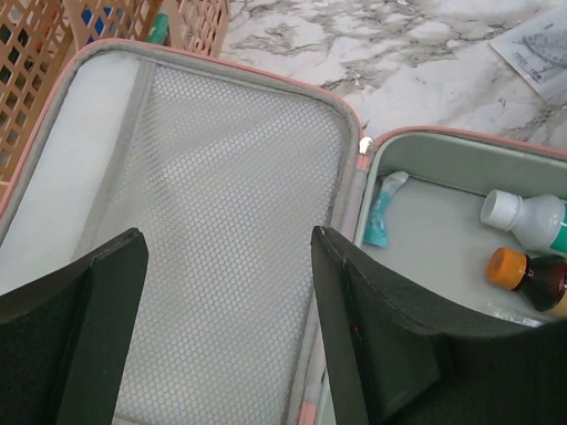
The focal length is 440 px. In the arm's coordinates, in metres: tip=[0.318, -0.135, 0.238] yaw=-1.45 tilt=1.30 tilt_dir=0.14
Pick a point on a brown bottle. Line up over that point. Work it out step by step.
Brown bottle: pixel (558, 287)
Where the gripper would land: (248, 300)
Error right in the image ≈ 0.216 m
Error up in the image ≈ 0.011 m
Image right, in the arm's axes = (cos(yaw), sin(yaw)) = (cos(-1.45), sin(-1.45)) = (0.121, -0.993)
Image up, in the arm's axes = (-sin(yaw), cos(yaw)) = (0.993, 0.121)
Move = error right × image right + error up × image up = 0.216 × (0.121, -0.993) + 0.011 × (0.993, 0.121) = (0.037, -0.213) m
Goal = tip + move = (0.318, -0.135) + (0.037, -0.213) = (0.355, -0.348) m
Length of the move = √(0.037² + (-0.213)²) = 0.216 m
Lined up before the move (within 0.02 m)? 0.216 ≥ 0.02, so no
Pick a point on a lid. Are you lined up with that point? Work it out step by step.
Lid: pixel (504, 271)
Where the gripper would land: (248, 300)
Error right in the image ≈ 0.186 m
Error up in the image ≈ 0.024 m
Image right, in the arm's axes = (cos(yaw), sin(yaw)) = (cos(-1.45), sin(-1.45)) = (0.121, -0.993)
Image up, in the arm's axes = (-sin(yaw), cos(yaw)) = (0.993, 0.121)
Move = error right × image right + error up × image up = 0.186 × (0.121, -0.993) + 0.024 × (0.993, 0.121) = (0.046, -0.182) m
Goal = tip + move = (0.318, -0.135) + (0.046, -0.182) = (0.364, -0.317) m
Length of the move = √(0.046² + (-0.182)²) = 0.188 m
Lined up (within 0.02 m)? 0.188 ≥ 0.02, so no
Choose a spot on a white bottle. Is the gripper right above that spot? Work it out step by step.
White bottle: pixel (546, 224)
Where the gripper would land: (248, 300)
Error right in the image ≈ 0.219 m
Error up in the image ≈ 0.057 m
Image right, in the arm's axes = (cos(yaw), sin(yaw)) = (cos(-1.45), sin(-1.45)) = (0.121, -0.993)
Image up, in the arm's axes = (-sin(yaw), cos(yaw)) = (0.993, 0.121)
Move = error right × image right + error up × image up = 0.219 × (0.121, -0.993) + 0.057 × (0.993, 0.121) = (0.083, -0.211) m
Goal = tip + move = (0.318, -0.135) + (0.083, -0.211) = (0.401, -0.346) m
Length of the move = √(0.083² + (-0.211)²) = 0.227 m
Lined up (within 0.02 m)? 0.227 ≥ 0.02, so no
